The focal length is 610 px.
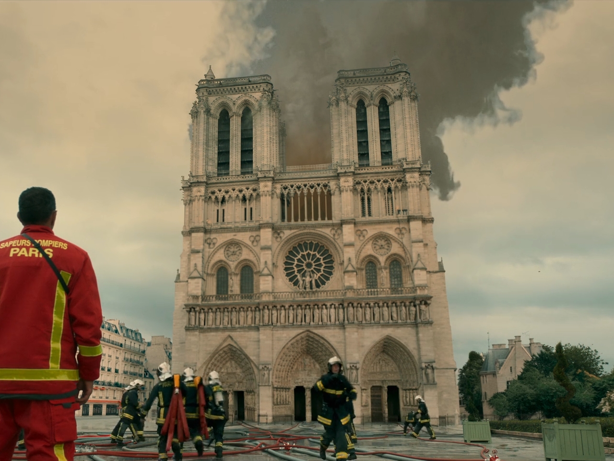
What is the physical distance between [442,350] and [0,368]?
122ft

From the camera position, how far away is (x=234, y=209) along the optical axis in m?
42.1

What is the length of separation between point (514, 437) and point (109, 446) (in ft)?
50.3

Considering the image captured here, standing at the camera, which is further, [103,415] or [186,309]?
[103,415]

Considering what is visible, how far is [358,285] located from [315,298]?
10.0 feet

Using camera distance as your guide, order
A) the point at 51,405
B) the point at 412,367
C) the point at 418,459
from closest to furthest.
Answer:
1. the point at 51,405
2. the point at 418,459
3. the point at 412,367

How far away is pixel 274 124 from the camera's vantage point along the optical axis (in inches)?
1727

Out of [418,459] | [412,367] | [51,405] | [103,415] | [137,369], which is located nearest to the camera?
[51,405]

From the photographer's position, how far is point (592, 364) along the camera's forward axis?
6654 centimetres

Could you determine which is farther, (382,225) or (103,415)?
(103,415)

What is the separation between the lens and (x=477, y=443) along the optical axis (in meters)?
17.0

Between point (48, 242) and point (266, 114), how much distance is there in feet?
133

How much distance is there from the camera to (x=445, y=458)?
10188mm

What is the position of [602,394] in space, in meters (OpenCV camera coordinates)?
(18.31, 10.17, 39.83)

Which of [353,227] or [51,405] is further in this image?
[353,227]

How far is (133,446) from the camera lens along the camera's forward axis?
1313 centimetres

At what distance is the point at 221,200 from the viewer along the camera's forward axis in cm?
4240

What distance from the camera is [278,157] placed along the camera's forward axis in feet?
149

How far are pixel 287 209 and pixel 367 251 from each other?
631 centimetres

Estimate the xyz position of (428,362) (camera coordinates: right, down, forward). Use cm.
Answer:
(712, 779, 3684)

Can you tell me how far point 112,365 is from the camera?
5713cm

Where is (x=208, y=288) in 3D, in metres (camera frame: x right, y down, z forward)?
(-6.57, 3.90, 40.66)

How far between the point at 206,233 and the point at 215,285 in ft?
11.7
